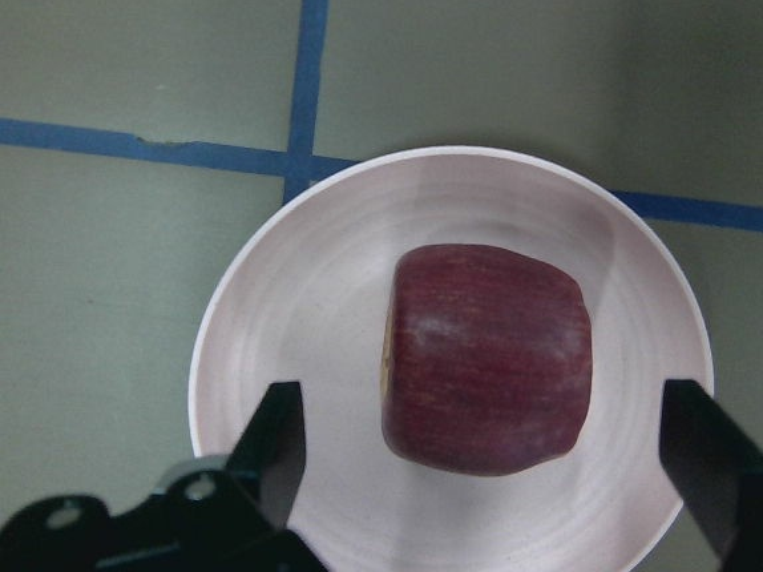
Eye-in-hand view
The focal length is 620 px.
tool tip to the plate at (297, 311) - 107 mm.
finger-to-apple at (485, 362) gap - 17 mm.
